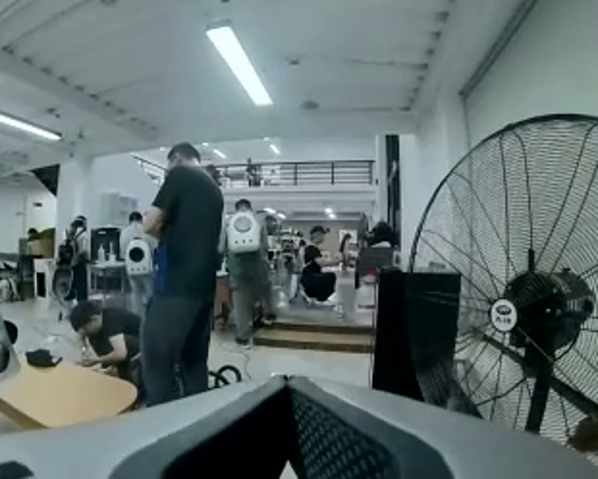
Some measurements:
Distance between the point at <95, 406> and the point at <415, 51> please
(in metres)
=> 3.84
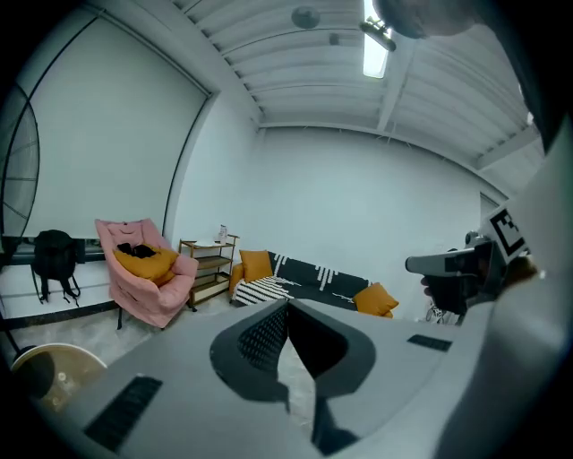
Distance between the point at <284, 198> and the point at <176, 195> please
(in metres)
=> 1.56
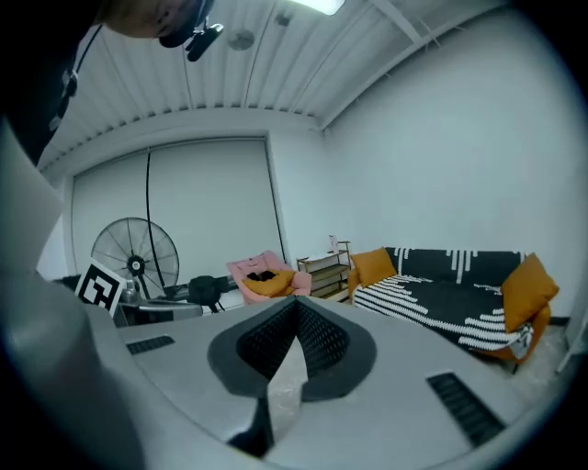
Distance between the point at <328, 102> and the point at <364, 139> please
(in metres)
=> 1.00
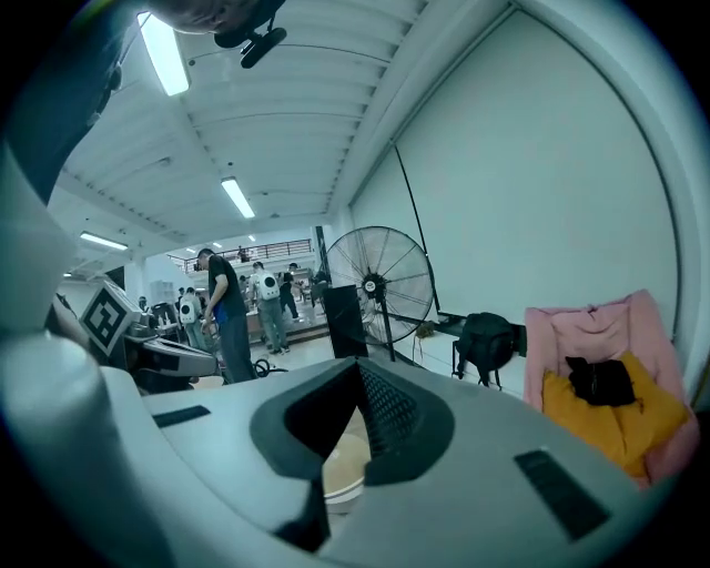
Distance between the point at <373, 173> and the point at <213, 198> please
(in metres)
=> 3.06
